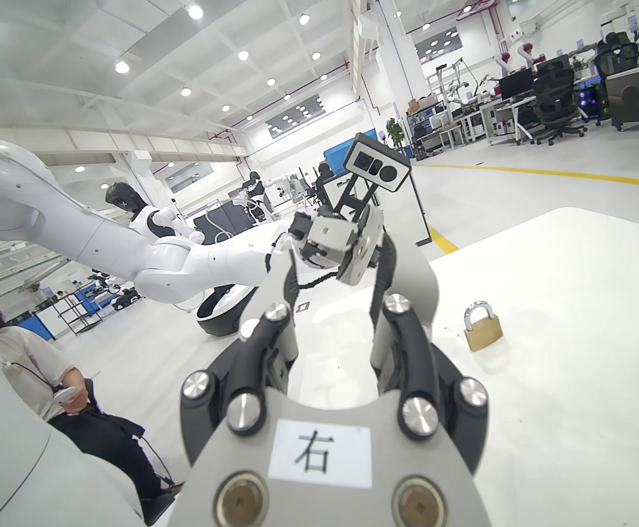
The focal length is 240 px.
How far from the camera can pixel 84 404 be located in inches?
29.08

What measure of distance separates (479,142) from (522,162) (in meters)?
2.607

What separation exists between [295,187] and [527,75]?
5128 mm

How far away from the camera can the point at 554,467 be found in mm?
165

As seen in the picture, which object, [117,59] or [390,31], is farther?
[390,31]

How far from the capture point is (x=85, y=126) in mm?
4413

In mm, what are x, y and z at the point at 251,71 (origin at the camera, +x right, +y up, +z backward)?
(-1732, 4134, -5465)

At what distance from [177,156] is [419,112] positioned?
6.155 meters

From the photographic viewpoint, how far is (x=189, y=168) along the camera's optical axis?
6.401 metres

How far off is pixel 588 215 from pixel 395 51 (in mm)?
6706

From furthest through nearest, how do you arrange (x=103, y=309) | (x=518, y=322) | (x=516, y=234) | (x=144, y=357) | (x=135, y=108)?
(x=103, y=309) → (x=135, y=108) → (x=144, y=357) → (x=516, y=234) → (x=518, y=322)

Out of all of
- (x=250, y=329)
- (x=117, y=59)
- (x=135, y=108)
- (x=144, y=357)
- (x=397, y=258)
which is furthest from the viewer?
(x=135, y=108)

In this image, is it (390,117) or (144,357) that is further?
(390,117)

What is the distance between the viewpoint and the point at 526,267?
37.9cm

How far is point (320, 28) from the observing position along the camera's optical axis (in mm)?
5097

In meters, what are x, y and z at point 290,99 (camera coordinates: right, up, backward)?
(-0.938, 3.992, -6.347)

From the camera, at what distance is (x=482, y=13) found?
17.681 feet

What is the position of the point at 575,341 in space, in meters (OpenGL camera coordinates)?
(0.273, -0.104, -0.244)

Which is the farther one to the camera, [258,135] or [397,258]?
[258,135]

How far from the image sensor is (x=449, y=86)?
5.437 metres

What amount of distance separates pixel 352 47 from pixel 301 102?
1.784 m

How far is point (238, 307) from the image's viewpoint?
240.0 cm

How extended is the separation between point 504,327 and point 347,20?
7.160 m
